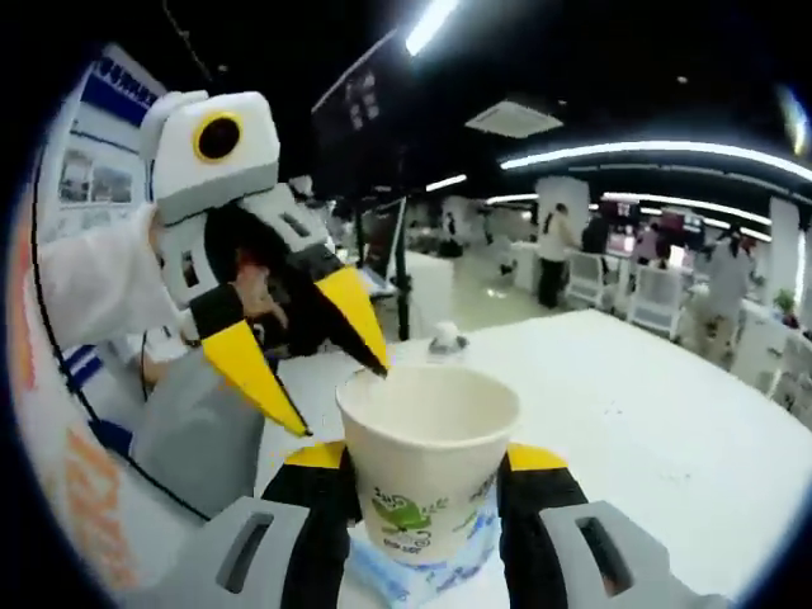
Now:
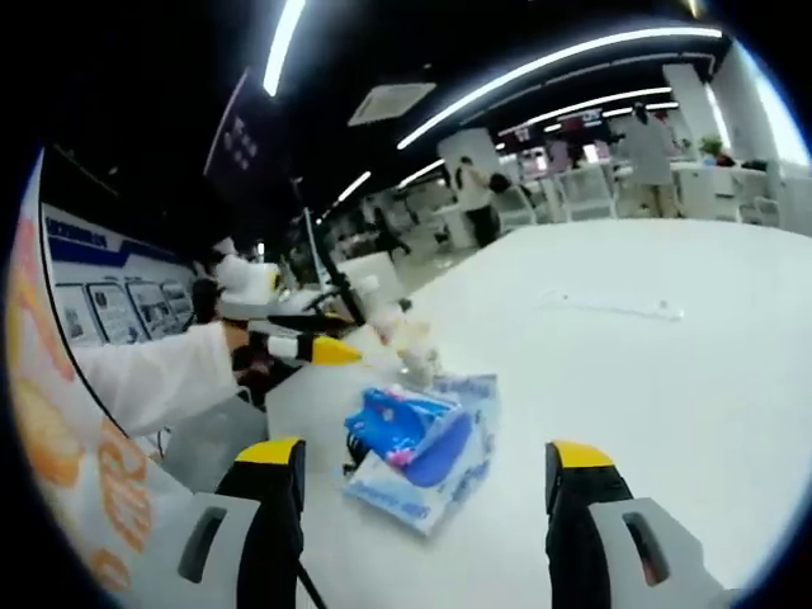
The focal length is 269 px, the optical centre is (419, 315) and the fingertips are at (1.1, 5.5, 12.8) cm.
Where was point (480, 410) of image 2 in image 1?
[494, 516]
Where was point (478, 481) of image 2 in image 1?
[464, 581]
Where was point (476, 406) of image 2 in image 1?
[493, 510]
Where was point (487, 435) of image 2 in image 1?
[489, 546]
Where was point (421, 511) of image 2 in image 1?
[402, 594]
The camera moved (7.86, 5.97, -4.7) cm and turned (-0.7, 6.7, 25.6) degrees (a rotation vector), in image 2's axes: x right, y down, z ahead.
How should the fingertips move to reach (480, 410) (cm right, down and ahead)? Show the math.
Match in image 1: (494, 516)
Lens distortion: too large to triangulate
Depth ≈ 30.9 cm
Right of the camera ≈ 7.5 cm
Down from the camera ≈ 11.6 cm
From the fingertips = (right, down, depth) - fingertips = (7.5, 11.6, 30.9) - (1.1, 5.5, 12.8) = (6.4, 6.1, 18.1) cm
Between the fingers? no
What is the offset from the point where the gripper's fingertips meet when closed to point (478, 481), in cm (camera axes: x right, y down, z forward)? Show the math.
Match in image 1: (464, 581)
Lens distortion: too large to triangulate
Depth ≈ 23.3 cm
Right of the camera ≈ 6.1 cm
Down from the camera ≈ 17.1 cm
From the fingertips = (right, down, depth) - fingertips = (6.1, 17.1, 23.3) - (1.1, 5.5, 12.8) = (5.0, 11.6, 10.5) cm
Between the fingers? no
